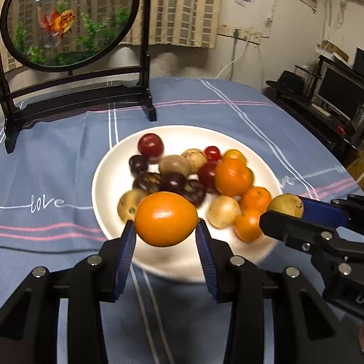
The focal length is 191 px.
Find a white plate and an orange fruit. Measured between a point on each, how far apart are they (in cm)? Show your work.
White plate: pixel (109, 177), depth ≈ 24.8 cm
Orange fruit: pixel (165, 218), depth ≈ 10.4 cm
Offset in the image plane ≈ 7.7 cm
Depth offset = 24.8 − 10.4 = 14.4 cm
Straight-line distance = √(offset in the image plane² + depth offset²) = √(7.7² + 14.4²) = 16.3 cm
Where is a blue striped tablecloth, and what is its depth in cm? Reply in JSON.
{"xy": [26, 202], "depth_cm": 22.5}
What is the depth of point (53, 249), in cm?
18.6
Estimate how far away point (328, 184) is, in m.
0.278
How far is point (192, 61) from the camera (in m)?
0.964
